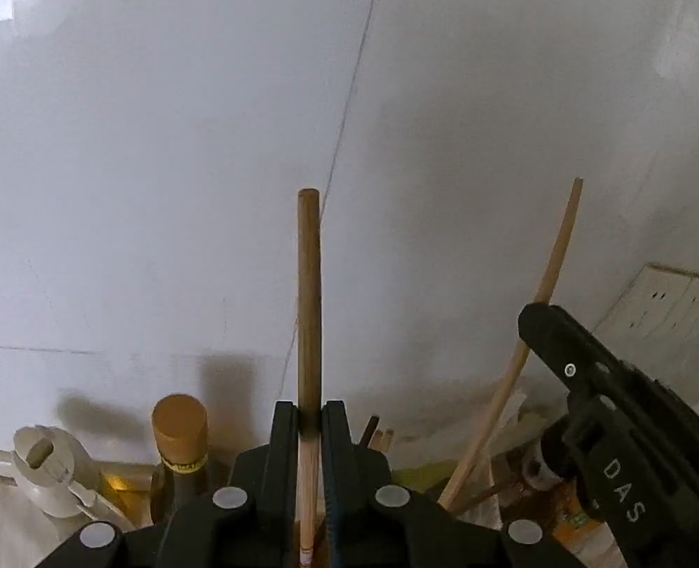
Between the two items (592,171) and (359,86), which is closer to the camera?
(359,86)

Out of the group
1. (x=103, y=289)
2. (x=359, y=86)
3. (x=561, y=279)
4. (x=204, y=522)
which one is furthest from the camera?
(x=561, y=279)

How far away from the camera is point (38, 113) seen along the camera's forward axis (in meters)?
0.124

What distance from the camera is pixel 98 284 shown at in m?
0.190

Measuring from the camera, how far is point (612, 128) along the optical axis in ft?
0.596

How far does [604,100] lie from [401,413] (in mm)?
269

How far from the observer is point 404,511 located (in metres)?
0.071

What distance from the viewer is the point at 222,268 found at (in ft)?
0.659

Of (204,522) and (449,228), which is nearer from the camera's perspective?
(204,522)

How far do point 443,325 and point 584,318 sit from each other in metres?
0.127

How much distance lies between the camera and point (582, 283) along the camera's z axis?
266 millimetres

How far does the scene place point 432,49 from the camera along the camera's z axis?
5.69 inches

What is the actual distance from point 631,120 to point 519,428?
0.300 meters

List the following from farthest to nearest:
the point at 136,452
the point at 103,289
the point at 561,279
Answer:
the point at 136,452 > the point at 561,279 > the point at 103,289

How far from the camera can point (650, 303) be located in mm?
305

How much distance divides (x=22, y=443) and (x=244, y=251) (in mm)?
203

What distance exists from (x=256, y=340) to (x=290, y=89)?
14.7 centimetres

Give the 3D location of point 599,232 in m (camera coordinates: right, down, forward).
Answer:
(0.158, -0.033, 0.234)

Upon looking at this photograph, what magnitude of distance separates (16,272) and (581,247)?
0.326 metres

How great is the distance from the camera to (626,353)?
0.357m

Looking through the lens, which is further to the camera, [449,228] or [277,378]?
[277,378]

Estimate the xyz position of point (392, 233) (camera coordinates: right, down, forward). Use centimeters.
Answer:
(2.1, -2.4, 20.6)

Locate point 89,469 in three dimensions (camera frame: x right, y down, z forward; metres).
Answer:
(-0.180, 0.131, 0.237)
